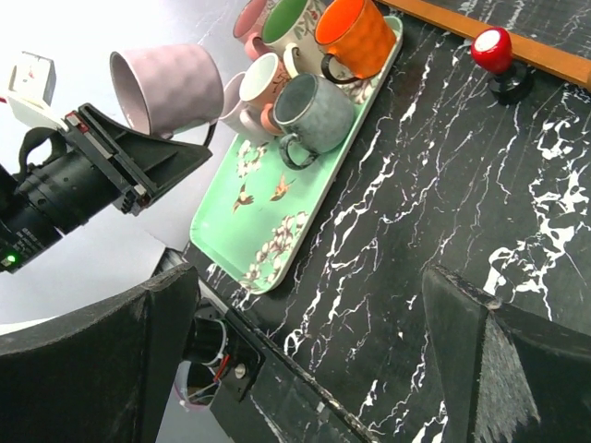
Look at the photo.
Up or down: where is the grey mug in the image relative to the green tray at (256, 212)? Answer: up
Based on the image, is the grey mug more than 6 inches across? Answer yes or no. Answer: no
